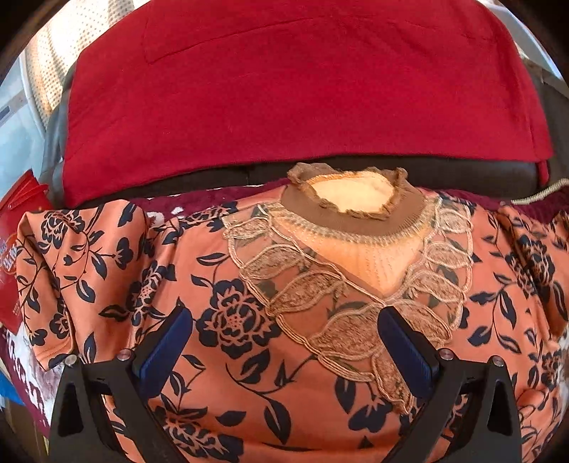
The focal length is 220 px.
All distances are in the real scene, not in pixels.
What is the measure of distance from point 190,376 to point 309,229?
0.544 feet

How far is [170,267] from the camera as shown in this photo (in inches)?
7.83

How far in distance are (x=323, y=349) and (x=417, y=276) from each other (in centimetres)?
10.4

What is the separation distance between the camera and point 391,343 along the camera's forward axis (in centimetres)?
8.7

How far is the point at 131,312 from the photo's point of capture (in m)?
0.16

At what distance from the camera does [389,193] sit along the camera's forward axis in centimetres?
22.3

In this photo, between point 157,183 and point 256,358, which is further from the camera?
point 157,183

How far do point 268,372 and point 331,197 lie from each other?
17.5 cm

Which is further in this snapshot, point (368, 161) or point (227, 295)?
point (368, 161)

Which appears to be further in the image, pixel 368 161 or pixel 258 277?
pixel 368 161

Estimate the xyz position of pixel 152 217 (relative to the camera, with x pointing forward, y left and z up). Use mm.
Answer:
(261, 181, 36)

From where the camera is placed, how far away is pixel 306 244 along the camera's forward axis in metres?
0.20

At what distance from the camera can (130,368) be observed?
5.5cm

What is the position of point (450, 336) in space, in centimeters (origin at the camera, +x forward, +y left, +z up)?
(12.8, -13.5, -7.6)

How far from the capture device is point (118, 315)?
0.472 feet

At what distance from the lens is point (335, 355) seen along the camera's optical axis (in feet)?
0.46

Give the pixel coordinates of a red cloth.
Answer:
(284, 89)

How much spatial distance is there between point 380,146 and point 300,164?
138 mm
